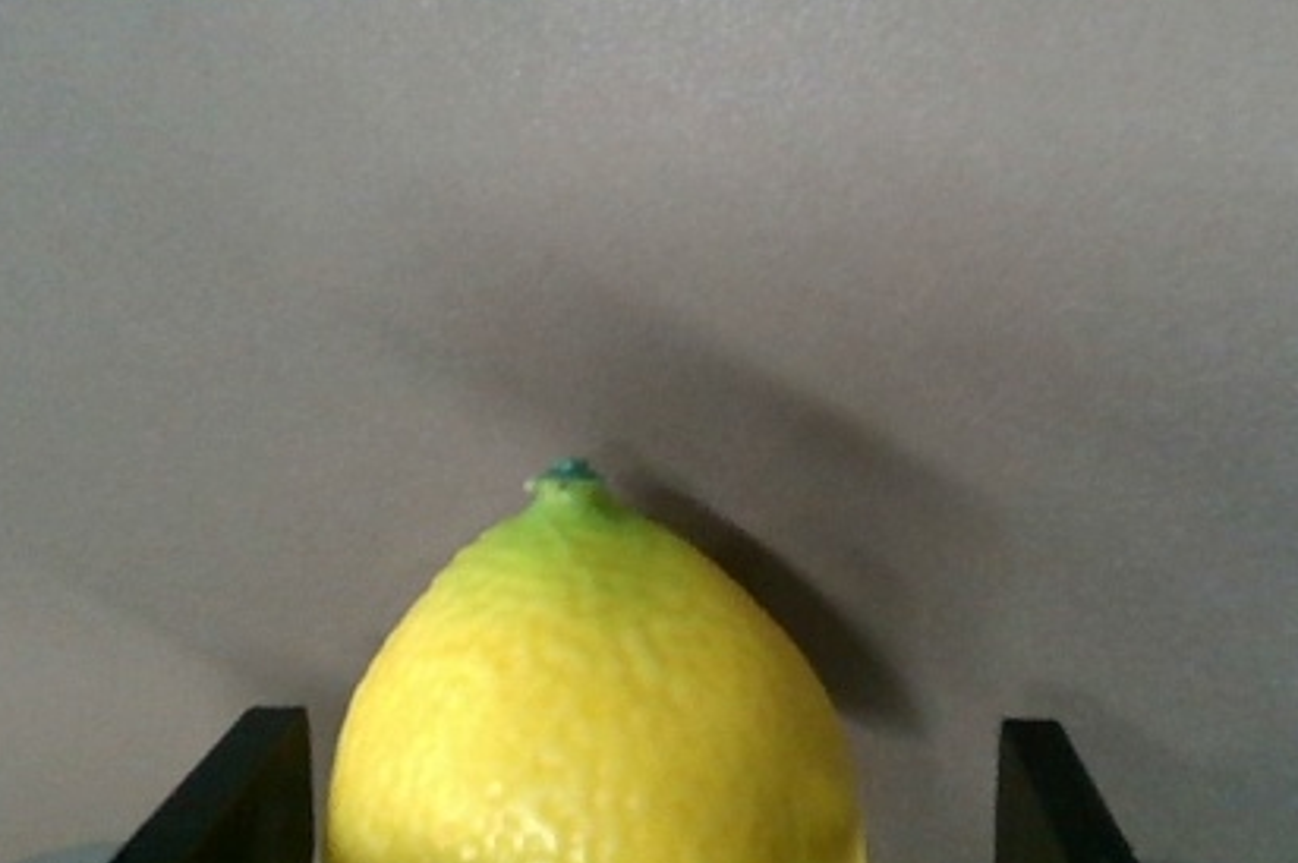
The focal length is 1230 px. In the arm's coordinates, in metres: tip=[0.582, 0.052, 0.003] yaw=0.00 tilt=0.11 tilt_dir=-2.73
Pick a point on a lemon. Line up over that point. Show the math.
Lemon: at (600, 814)
Going straight down, the gripper lands at: (654, 780)
Offset right in the image: about 0.003 m
Offset up in the image: about 0.019 m (measured in the arm's xy plane; from this camera angle, the point appears below the landing spot)
Image right, in the arm's axes = (cos(yaw), sin(yaw)) = (cos(0.00), sin(0.00)) = (1.000, 0.000)
Image up, in the arm's axes = (-sin(yaw), cos(yaw)) = (0.000, 1.000)
Move = offset right * image right + offset up * image up = 0.003 * (1.000, 0.000) + 0.019 * (0.000, 1.000) = (0.003, 0.019) m
New position = tip + move = (0.582, 0.052) + (0.003, 0.019) = (0.585, 0.071) m
Distance to move = sqrt(0.003^2 + 0.019^2) = 0.019 m
Lined up already (within 0.02 m)? 0.019 < 0.02, so yes
